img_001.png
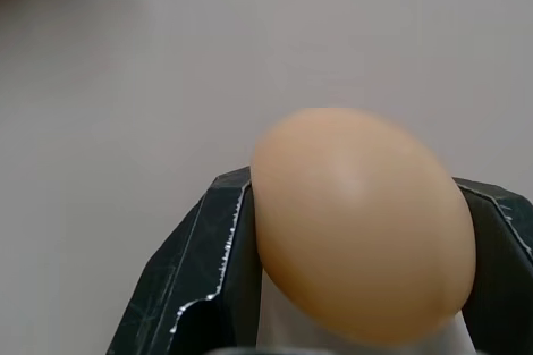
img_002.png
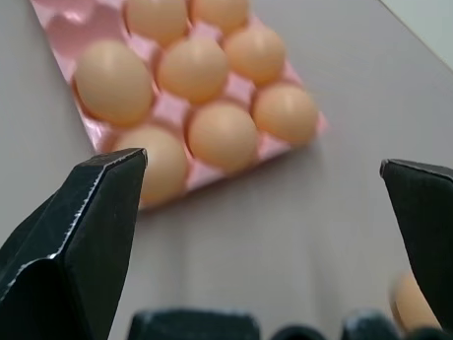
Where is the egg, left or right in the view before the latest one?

Right.

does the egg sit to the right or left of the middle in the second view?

Left.

